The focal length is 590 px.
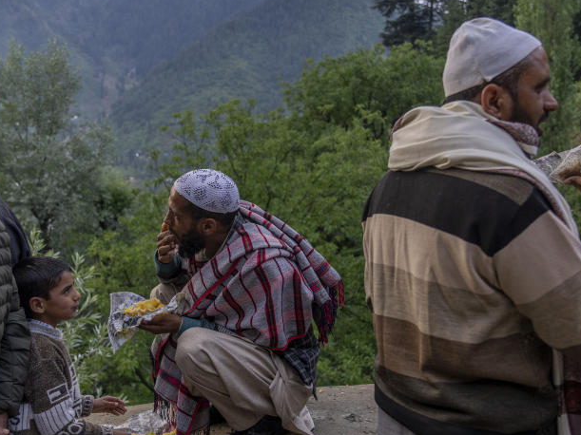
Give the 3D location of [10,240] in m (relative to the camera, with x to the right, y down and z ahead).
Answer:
(-1.15, 0.10, 2.37)

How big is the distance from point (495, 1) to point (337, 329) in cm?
2885

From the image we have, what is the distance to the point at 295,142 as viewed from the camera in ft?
45.4

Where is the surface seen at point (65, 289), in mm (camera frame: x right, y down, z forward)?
(-969, 308, 2483)

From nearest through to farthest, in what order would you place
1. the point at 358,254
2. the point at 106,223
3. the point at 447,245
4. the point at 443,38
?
the point at 447,245
the point at 358,254
the point at 106,223
the point at 443,38

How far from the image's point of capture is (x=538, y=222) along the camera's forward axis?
4.92 feet

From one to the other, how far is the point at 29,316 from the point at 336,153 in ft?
40.4

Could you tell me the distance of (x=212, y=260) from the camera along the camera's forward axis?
2.84 m

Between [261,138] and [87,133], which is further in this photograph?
[87,133]

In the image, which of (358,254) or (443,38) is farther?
(443,38)

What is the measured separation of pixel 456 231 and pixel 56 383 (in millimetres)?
1728

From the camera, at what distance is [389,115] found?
83.8 ft

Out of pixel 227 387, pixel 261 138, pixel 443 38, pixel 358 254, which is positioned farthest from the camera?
pixel 443 38

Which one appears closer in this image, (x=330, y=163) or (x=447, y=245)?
(x=447, y=245)

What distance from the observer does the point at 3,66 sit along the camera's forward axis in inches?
1082

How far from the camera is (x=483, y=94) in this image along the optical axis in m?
1.74

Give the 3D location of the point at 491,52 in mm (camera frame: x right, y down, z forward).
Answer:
(572, -472, 1713)

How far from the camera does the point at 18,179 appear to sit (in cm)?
2462

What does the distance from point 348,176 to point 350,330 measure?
3.64 m

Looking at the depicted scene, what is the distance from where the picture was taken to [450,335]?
1631mm

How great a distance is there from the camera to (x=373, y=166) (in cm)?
1380

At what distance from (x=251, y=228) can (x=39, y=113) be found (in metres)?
27.5

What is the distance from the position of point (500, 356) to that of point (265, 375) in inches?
55.9
